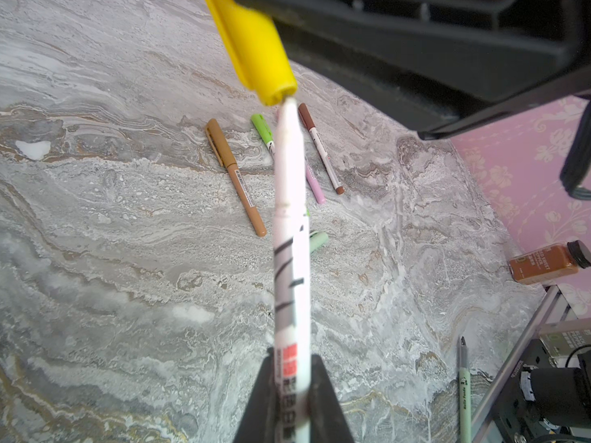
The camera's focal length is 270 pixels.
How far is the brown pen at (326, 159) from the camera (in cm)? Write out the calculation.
Physical size ~ 14.0 cm
Edge pixels: (300, 104), (342, 194)
Size in the image = sqrt((342 - 300)**2 + (194 - 104)**2) = 99 px
Distance from the camera = focal length * physical size / size in the image = 270 * 14.0 / 99 = 38.2 cm
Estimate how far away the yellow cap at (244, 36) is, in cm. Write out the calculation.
Physical size ~ 1.4 cm
Edge pixels: (224, 45), (273, 24)
Size in the image = sqrt((273 - 224)**2 + (45 - 24)**2) = 53 px
Distance from the camera = focal length * physical size / size in the image = 270 * 1.4 / 53 = 7.1 cm
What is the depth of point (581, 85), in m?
0.066
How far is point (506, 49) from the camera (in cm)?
6.0
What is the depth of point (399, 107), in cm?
9.2
